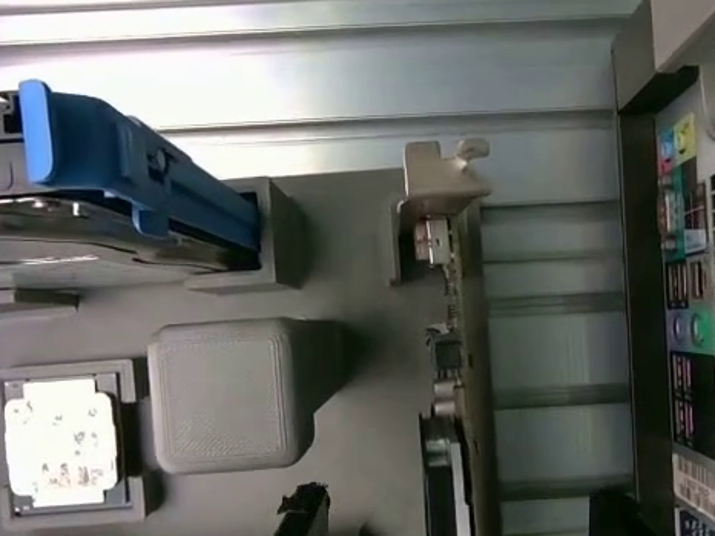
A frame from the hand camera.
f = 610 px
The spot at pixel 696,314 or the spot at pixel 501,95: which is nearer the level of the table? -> the spot at pixel 501,95
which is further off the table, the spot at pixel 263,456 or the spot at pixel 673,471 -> the spot at pixel 263,456
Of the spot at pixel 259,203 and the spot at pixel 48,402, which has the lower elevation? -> the spot at pixel 48,402
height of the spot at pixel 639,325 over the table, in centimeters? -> about 1.8 centimetres
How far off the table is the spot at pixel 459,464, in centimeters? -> about 8.2 centimetres
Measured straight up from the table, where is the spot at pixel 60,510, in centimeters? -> about 1.9 centimetres
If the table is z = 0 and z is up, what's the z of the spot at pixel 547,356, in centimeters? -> about 0.0 centimetres
